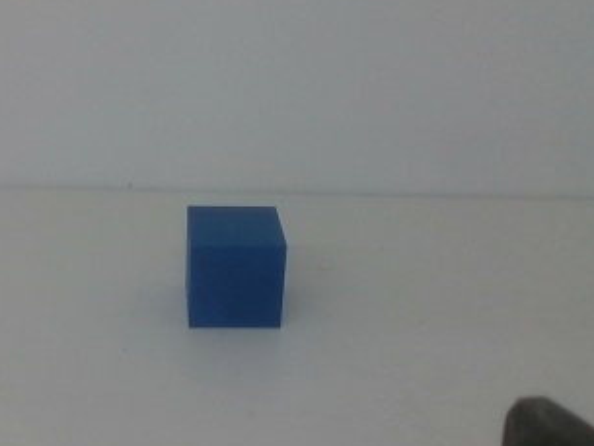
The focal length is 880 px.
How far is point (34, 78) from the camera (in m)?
0.613
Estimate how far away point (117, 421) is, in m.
0.415
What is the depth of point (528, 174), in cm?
65.0
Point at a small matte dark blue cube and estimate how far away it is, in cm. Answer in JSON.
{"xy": [236, 240], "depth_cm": 47.1}
